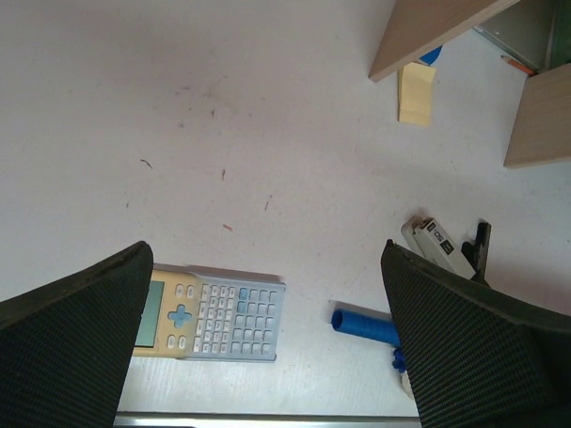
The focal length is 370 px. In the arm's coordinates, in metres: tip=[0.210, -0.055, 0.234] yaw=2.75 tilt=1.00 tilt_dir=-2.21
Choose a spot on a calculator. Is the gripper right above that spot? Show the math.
Calculator: at (199, 316)
Going straight down, the gripper lands at: (181, 240)
Error right in the image ≈ 0.016 m
Error up in the image ≈ -0.071 m
Image right, in the arm's axes = (cos(yaw), sin(yaw)) = (cos(2.75), sin(2.75)) = (-0.924, 0.382)
Image up, in the arm's axes = (-sin(yaw), cos(yaw)) = (-0.382, -0.924)
Move = error right × image right + error up × image up = 0.016 × (-0.924, 0.382) + (-0.071) × (-0.382, -0.924) = (0.012, 0.072) m
Target = tip + move = (0.210, -0.055) + (0.012, 0.072) = (0.222, 0.017) m
Length of the move = √(0.012² + 0.072²) = 0.073 m
Lined up (within 0.02 m)? 0.073 ≥ 0.02, so no
